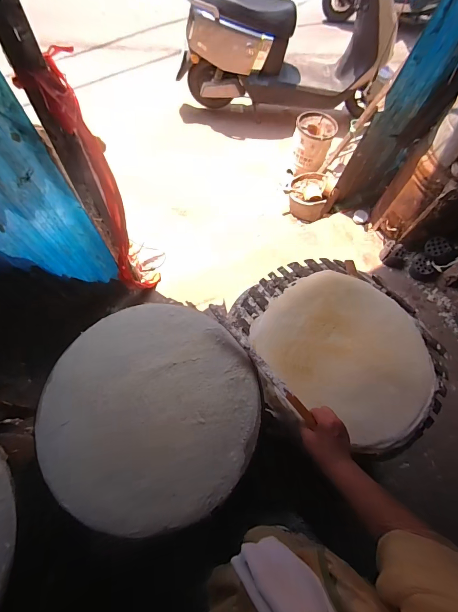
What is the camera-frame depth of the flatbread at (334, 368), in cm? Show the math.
Edge pixels: (286, 288), (419, 422)
Actual size parallel to the image plane ≈ 42.1 cm
Size in the image = √((419 − 286)² + (422 − 288)²) = 189 px
Focal length ≈ 320 px
Depth = focal length × actual size ÷ size in the image = 320 × 42.1 ÷ 189 = 71.3 cm
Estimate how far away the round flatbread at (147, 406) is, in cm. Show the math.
Edge pixels: (147, 303), (147, 537)
Actual size parallel to the image plane ≈ 40.5 cm
Size in the image = 537 − 303 = 234 px
Depth = focal length × actual size ÷ size in the image = 320 × 40.5 ÷ 234 = 55.4 cm
